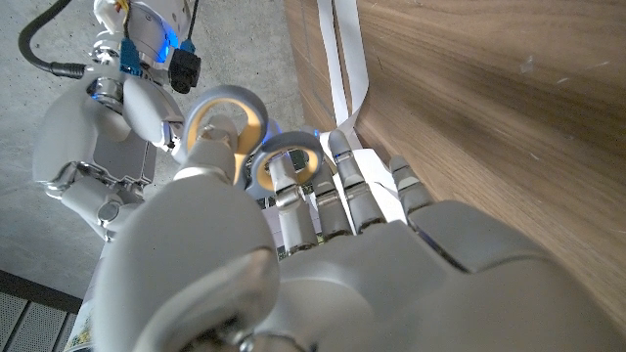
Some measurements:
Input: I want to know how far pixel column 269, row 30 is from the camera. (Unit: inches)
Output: Approximately 29.9 in.
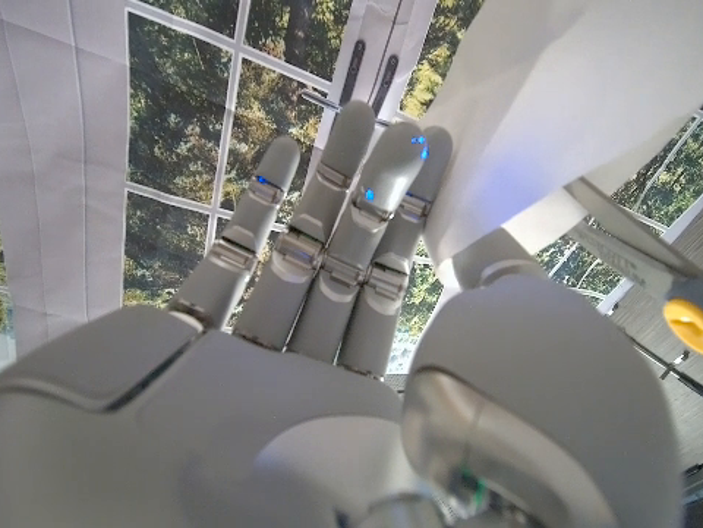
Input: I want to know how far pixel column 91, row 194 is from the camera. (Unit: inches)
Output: Approximately 17.8 in.
